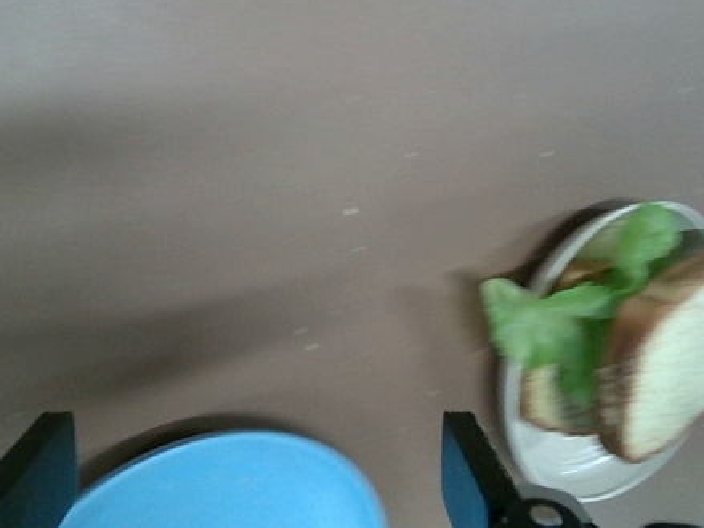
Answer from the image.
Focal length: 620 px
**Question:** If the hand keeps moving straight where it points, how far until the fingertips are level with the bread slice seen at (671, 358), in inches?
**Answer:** 6.7in.

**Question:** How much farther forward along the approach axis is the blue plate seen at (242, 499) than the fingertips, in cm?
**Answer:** 13.4cm.

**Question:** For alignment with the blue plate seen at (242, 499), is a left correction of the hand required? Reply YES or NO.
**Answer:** YES.

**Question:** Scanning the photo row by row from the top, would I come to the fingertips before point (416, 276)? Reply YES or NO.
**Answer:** NO.

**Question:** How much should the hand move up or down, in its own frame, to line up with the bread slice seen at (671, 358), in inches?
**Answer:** Down by 1.8in.

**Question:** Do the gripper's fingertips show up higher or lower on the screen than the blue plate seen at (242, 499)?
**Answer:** Higher.

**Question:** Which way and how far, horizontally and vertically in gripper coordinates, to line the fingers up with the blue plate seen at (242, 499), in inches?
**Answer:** Left by 0.7in and down by 4.1in.

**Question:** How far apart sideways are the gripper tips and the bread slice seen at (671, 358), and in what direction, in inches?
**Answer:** Right by 8.4in.

